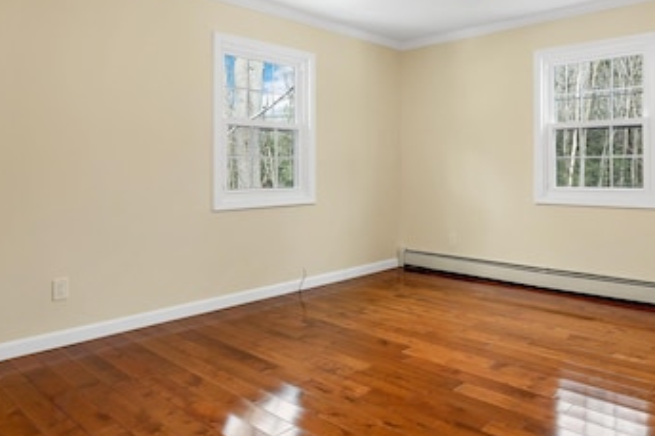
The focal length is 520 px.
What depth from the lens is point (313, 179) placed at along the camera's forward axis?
4934 mm

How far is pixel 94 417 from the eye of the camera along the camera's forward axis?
258 cm

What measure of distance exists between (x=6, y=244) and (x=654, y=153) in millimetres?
4600

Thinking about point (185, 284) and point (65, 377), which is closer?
point (65, 377)

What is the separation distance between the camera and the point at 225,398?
2.72 meters

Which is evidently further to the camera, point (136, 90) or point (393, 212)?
point (393, 212)

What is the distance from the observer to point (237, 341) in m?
3.55

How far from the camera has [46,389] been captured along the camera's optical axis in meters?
2.91

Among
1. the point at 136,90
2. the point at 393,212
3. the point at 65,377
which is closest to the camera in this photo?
the point at 65,377

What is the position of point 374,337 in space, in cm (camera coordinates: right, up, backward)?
(33, -78, -357)

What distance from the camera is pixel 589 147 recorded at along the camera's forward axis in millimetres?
4420

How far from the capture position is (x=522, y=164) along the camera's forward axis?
4780mm

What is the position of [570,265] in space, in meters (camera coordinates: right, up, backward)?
(2.16, -0.41, -4.54)

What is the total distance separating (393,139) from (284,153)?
4.82 feet

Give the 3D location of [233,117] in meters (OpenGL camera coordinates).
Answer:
(-0.76, 0.85, -4.37)

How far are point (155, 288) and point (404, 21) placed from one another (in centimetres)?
323

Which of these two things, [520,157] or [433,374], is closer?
[433,374]

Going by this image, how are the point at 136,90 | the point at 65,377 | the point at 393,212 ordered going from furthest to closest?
the point at 393,212 → the point at 136,90 → the point at 65,377

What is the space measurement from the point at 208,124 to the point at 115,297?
1413mm

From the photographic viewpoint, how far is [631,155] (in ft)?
13.7

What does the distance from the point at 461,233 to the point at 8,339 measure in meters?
3.85

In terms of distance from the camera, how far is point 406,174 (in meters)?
5.78

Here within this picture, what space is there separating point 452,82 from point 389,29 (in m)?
0.85
